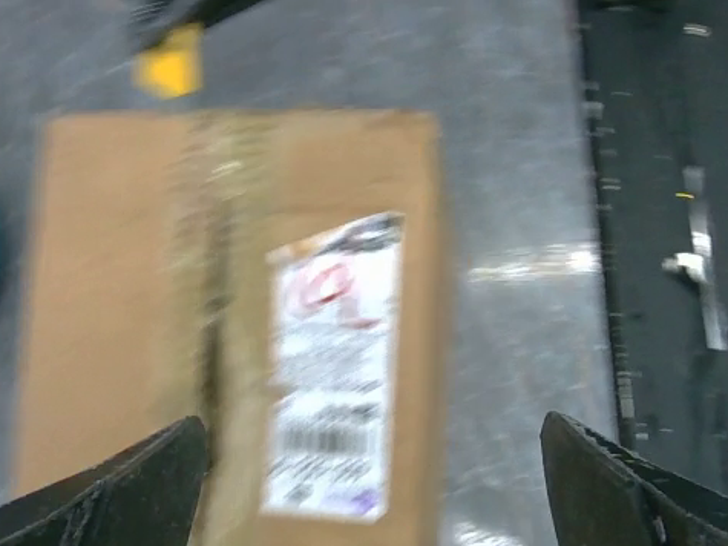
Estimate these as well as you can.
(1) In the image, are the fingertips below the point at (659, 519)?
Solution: No
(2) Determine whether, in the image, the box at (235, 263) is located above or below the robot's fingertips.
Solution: Above
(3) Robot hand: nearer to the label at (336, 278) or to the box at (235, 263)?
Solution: The label
